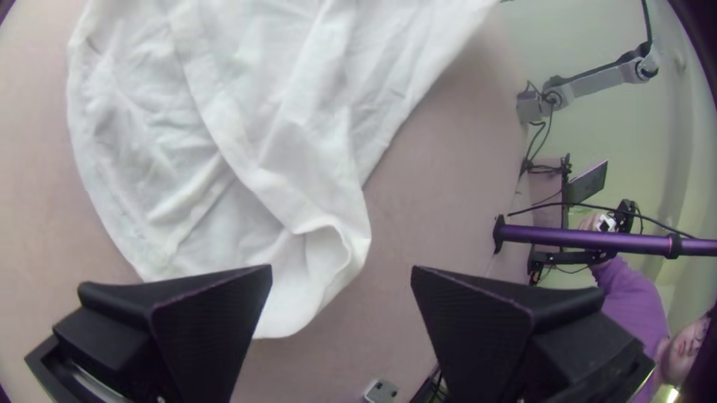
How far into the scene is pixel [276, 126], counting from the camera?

Around 5.9 in

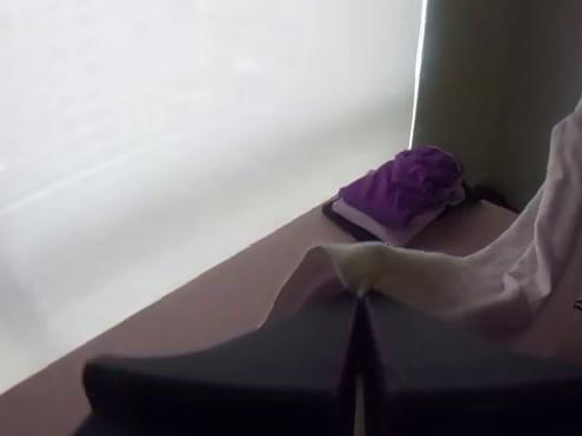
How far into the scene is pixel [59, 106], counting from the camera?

Around 23.0 in

